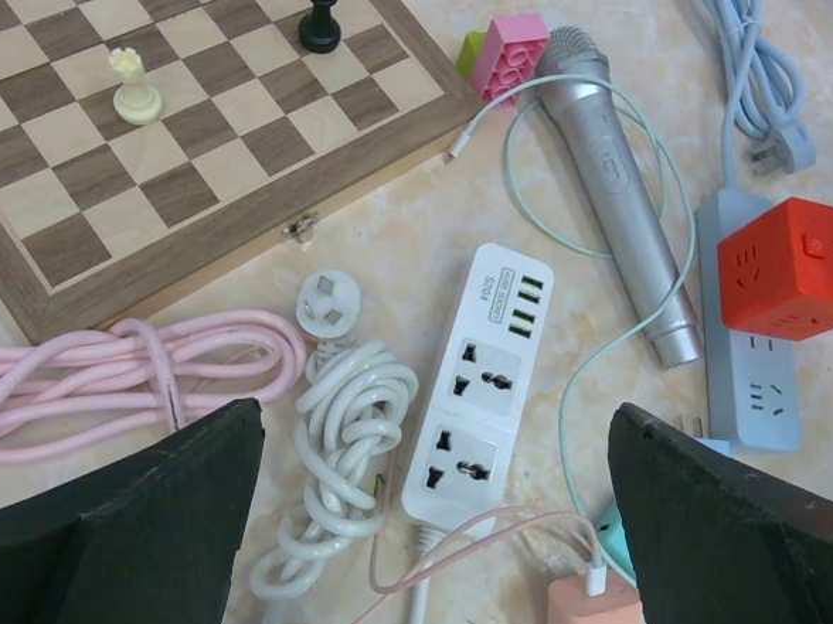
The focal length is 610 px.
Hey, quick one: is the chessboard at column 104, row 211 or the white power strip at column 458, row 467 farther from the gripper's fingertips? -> the chessboard
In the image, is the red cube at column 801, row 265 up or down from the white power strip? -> up
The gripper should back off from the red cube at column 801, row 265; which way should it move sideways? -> left
